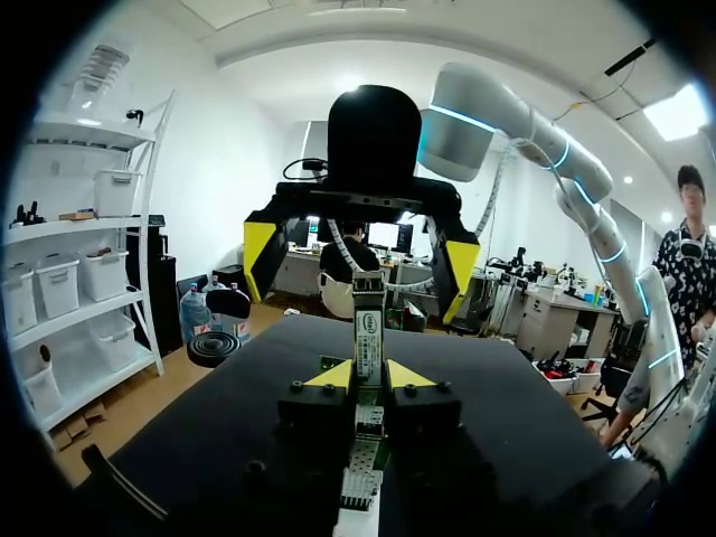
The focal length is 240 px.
Not the pixel distance, the real one: how far is the spot at pixel <177, 345> from the spot at pixel <539, 229>? ~13.8 feet.
depth check: the spot at pixel <282, 370> vs the spot at pixel <528, 175>, which is farther The spot at pixel <528, 175>.
Give me the range from the camera to the spot at pixel <539, 229>. ~8.5 feet.
Do you think the spot at pixel <177, 345> or the spot at pixel <299, 119> is closer to the camera? The spot at pixel <177, 345>.
